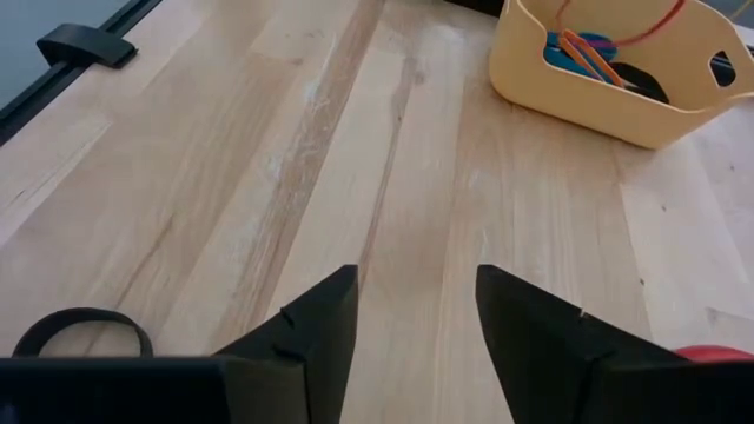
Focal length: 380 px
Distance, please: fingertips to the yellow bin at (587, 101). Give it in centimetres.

~28.6 centimetres.

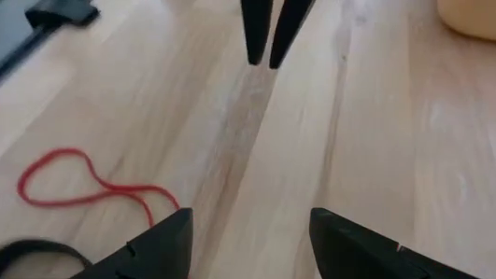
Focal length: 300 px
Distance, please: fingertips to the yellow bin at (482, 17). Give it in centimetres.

~26.1 centimetres.

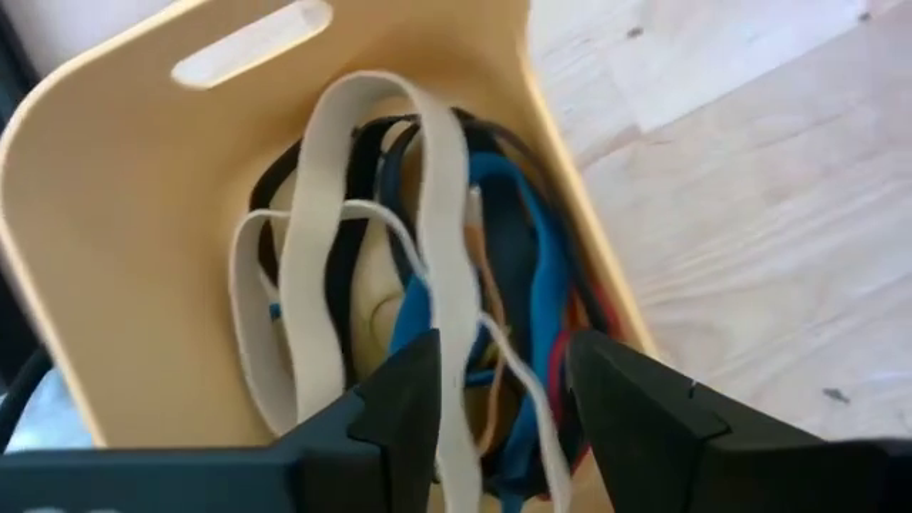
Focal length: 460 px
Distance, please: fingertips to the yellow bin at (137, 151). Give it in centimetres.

~12.3 centimetres.

